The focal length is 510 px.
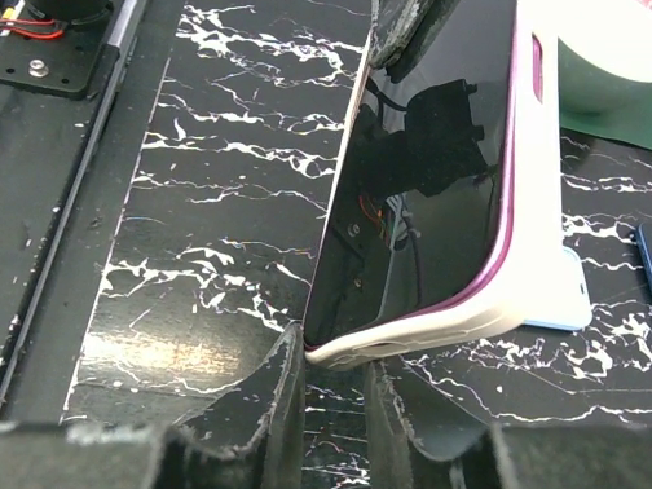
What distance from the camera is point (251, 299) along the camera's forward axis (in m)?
0.36

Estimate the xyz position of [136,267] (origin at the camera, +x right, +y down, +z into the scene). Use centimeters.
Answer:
(-13.2, 1.6, 35.6)

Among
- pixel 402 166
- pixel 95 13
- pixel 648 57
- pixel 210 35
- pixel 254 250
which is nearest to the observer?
pixel 402 166

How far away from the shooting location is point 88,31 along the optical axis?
17.68 inches

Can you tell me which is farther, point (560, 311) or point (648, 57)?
point (648, 57)

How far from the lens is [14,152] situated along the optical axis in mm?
380

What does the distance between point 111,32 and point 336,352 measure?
1.480 feet

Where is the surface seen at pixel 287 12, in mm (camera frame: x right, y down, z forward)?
(-39, -240, 537)

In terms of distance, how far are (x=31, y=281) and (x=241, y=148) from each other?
0.613 feet

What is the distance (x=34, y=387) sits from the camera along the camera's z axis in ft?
1.01

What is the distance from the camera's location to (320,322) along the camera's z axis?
0.427 feet

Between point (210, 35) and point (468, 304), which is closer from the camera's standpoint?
point (468, 304)

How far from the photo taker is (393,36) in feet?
0.50

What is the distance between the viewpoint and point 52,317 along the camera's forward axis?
33.0 cm

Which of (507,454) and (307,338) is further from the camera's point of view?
(307,338)

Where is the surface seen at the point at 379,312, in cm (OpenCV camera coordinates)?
(1.1, 1.4, 10.5)

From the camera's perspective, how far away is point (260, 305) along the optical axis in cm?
35.9

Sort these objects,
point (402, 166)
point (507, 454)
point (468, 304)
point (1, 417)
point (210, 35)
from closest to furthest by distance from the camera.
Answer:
point (507, 454) → point (468, 304) → point (402, 166) → point (1, 417) → point (210, 35)

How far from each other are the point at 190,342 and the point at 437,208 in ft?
0.88

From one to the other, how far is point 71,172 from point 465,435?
385 millimetres

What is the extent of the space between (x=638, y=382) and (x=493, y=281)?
1.312 feet

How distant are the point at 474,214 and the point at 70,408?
0.969 feet

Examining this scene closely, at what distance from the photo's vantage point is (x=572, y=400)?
1.217 feet
